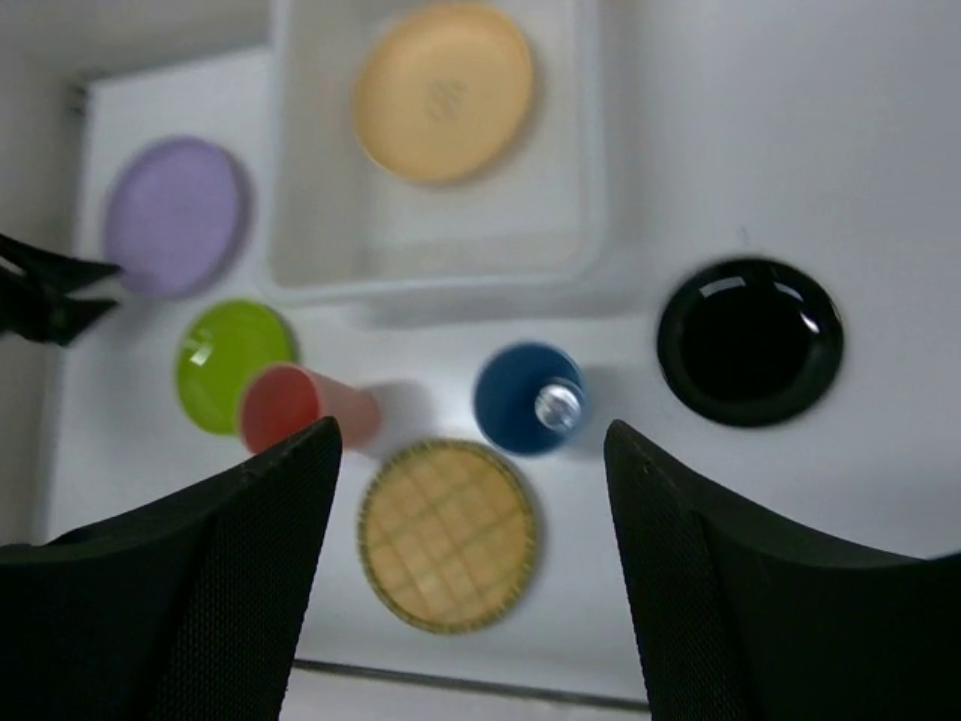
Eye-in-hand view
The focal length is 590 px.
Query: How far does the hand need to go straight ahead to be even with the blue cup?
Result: Looks like 9.3 inches.
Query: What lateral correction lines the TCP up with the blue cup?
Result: Just about 1.4 inches right.
